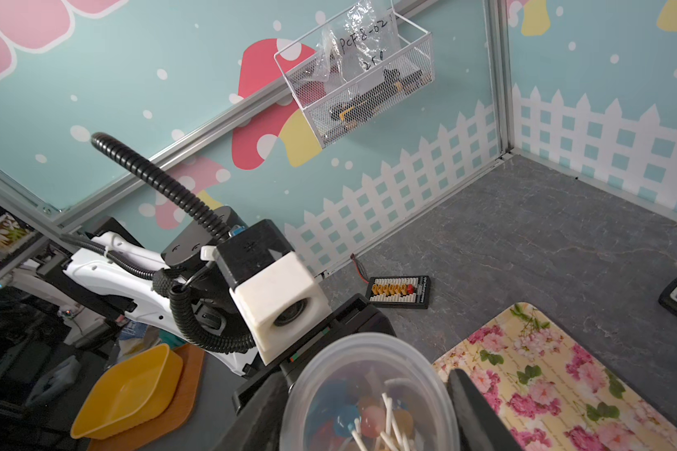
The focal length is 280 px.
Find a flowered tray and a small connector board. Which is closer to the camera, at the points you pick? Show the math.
Flowered tray: pixel (589, 431), depth ≈ 35.3 cm
Small connector board: pixel (389, 291), depth ≈ 61.5 cm
Compare the depths: 35.3 < 61.5
Answer: flowered tray
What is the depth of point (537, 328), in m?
0.456
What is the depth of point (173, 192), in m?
0.149
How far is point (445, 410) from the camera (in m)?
0.076
